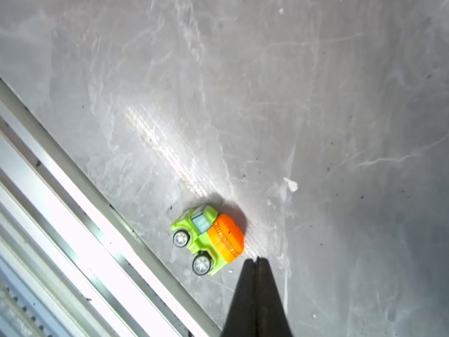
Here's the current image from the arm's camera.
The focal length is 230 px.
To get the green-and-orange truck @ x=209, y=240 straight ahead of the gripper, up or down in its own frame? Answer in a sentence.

To aim directly at the green-and-orange truck @ x=209, y=240, the end effector must shift, in its own frame, down.

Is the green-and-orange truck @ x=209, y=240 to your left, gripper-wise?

yep

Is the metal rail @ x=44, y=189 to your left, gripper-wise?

yep

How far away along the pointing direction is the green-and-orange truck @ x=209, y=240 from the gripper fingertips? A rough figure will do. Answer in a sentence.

To be level with the green-and-orange truck @ x=209, y=240, the gripper must still advance 5 centimeters.

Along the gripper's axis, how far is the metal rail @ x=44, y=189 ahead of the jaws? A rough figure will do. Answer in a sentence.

The remaining forward travel before the fingers are even with the metal rail @ x=44, y=189 is 9 centimeters.

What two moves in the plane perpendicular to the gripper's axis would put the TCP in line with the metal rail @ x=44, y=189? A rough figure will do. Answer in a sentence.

Aligning the claw with the metal rail @ x=44, y=189 in gripper coordinates takes 18 centimeters to the left and 3 centimeters down.

